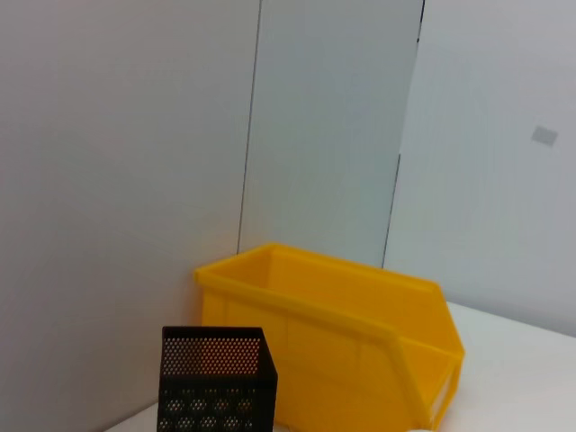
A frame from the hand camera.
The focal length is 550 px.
measured depth of the surface at 337,201: 28 inches.
the surface at 73,319 distance from viewpoint: 16 inches.
depth reading for the surface at 60,87: 14 inches.
